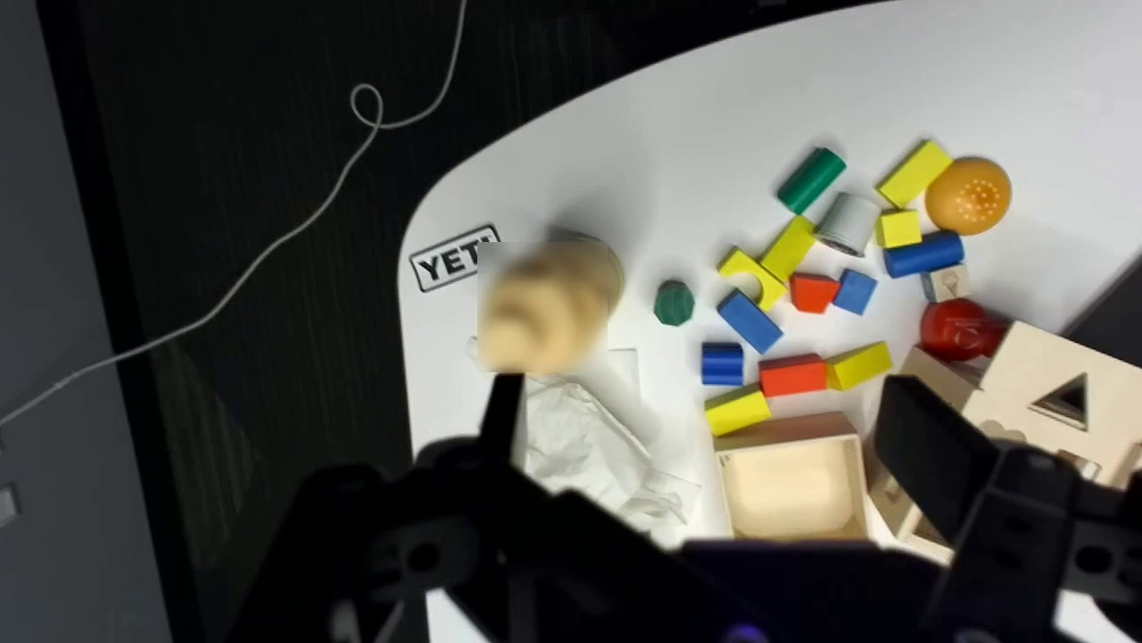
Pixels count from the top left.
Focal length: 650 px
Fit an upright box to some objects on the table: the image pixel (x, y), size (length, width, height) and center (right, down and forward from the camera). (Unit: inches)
1. blue block: [943, 248]; [2.5, 1.2, 1.0]; [12.6, -2.4, 23.6] in
2. green cylinder block: [823, 166]; [2.4, 1.1, 0.8]; [8.7, -5.2, 23.9] in
3. yellow block: [789, 250]; [2.3, 1.2, 0.6]; [8.2, -2.8, 24.6] in
4. red block: [806, 372]; [2.4, 1.4, 0.9]; [8.5, 2.0, 25.3] in
5. blue block: [722, 363]; [1.5, 1.3, 1.2]; [5.9, 1.6, 25.6] in

